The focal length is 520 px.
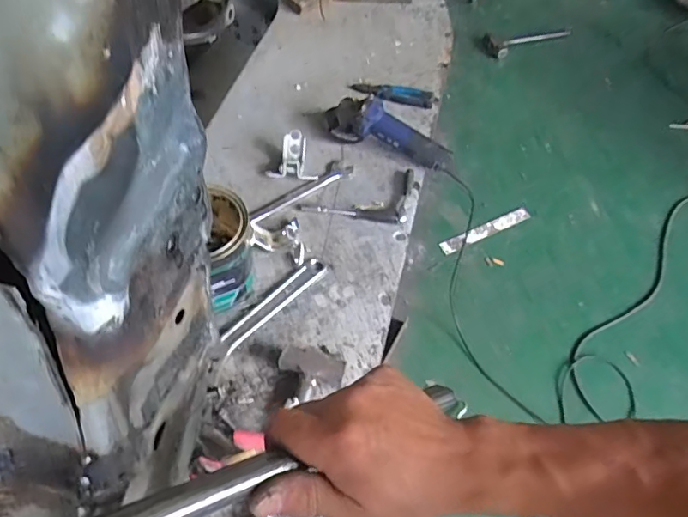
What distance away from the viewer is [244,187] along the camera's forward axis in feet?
3.55

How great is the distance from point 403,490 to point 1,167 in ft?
0.82

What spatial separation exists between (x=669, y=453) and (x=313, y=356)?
1.889 feet

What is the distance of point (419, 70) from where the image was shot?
135.6 centimetres

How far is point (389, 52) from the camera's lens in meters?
1.42

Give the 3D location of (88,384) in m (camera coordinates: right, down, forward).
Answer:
(-0.106, 0.052, 0.215)

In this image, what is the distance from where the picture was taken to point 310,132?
1199mm

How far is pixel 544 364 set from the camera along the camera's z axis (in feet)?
4.72

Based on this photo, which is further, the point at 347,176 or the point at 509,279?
the point at 509,279

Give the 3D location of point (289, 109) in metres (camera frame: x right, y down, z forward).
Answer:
(-0.132, -0.361, 1.251)

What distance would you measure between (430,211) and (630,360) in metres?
0.74

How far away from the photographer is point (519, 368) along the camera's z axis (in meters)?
1.46

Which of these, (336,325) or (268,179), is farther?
(268,179)

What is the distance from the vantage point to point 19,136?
0.466ft

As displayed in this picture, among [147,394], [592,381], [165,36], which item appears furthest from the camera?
[592,381]

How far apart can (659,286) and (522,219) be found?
1.491ft

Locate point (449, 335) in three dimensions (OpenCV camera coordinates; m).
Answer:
(0.306, 0.222, 1.492)

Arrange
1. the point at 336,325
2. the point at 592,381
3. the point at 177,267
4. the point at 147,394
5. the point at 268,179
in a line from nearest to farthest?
the point at 177,267 → the point at 147,394 → the point at 336,325 → the point at 268,179 → the point at 592,381

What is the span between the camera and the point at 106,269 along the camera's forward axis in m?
0.19

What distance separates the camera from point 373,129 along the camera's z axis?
1.15 metres

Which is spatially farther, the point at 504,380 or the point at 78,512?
the point at 504,380

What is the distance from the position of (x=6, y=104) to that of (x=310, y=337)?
30.86 inches

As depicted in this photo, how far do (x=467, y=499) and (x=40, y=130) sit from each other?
0.28 m
